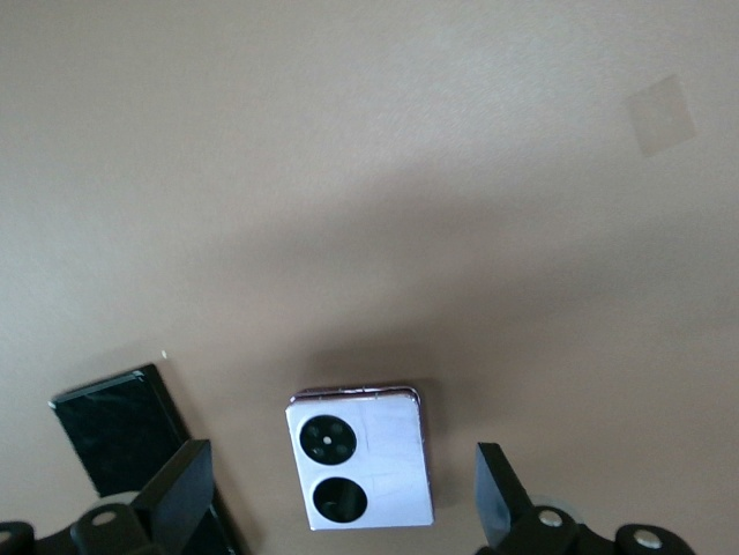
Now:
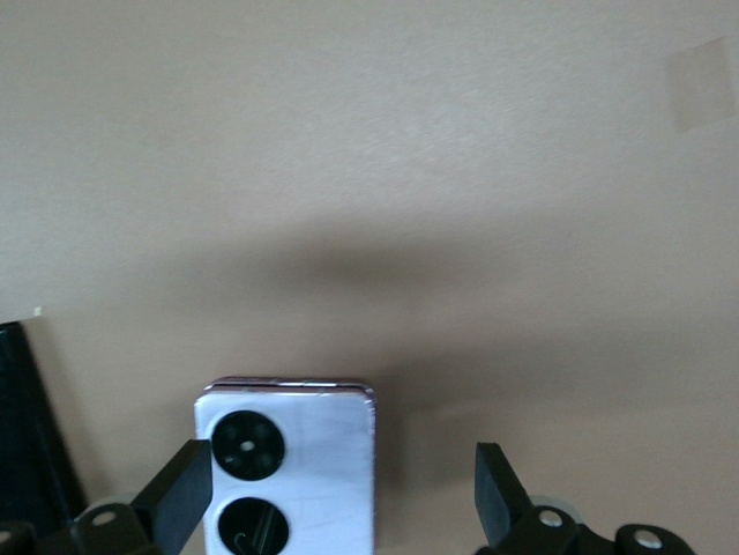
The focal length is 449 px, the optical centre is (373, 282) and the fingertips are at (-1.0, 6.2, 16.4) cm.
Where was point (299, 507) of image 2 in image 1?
[371, 481]
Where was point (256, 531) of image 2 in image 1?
[341, 500]
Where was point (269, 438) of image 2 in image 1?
[343, 433]
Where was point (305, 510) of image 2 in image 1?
[376, 483]
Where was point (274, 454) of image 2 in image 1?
[347, 445]
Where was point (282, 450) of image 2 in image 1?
[354, 441]
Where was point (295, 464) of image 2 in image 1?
[364, 450]
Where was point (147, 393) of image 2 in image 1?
[250, 407]
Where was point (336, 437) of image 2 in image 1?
[393, 429]
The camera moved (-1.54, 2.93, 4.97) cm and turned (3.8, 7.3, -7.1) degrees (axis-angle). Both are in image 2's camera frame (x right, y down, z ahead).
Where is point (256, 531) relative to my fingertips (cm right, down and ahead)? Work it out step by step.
Match in image 1: (341, 500)
Lens distortion: small
Corrected for the turn = (341, 500) rotated by (-3.8, -7.3, 7.1) degrees = (250, 534)
Shift in x = 250 - 256 = -6 px, too small to triangulate
Estimated depth ≈ 19.4 cm
Right of the camera = (x - centre x) * depth / focal length = (256 - 373) * 19.4 / 449 = -5.1 cm
Down from the camera = (y - centre y) * depth / focal length = (531 - 282) * 19.4 / 449 = 10.8 cm
Offset = (right, down, depth) - fingertips = (-5.1, 10.8, 19.4) - (-1.0, 6.2, 16.4) = (-4.1, 4.6, 3.0) cm
Is that point where the fingertips would close? no
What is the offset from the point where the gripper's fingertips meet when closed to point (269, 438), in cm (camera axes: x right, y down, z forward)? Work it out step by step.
Match in image 1: (343, 433)
Lens distortion: small
Corrected for the turn = (343, 433) rotated by (-3.8, -7.3, 7.1) degrees = (262, 462)
Shift in y = 462 - 438 = 24 px
Pixels from centre = 462 - 282 = 180 px
Depth = (focal length * move down - pixels from centre * move ahead) / shift = (449 * 2.93 - 180 * 4.97) / 24 = (1315.57 - 894.6) / 24 = 420.97 / 24 = 17.5 cm
Right of the camera = (x - centre x) * depth / focal length = (269 - 373) * 17.5 / 449 = -4.1 cm
Down from the camera = (y - centre y) * depth / focal length = (438 - 282) * 17.5 / 449 = 6.1 cm
Offset = (right, down, depth) - fingertips = (-4.1, 6.1, 17.5) - (-1.0, 6.2, 16.4) = (-3.1, -0.1, 1.1) cm
Is that point where the fingertips would close? maybe
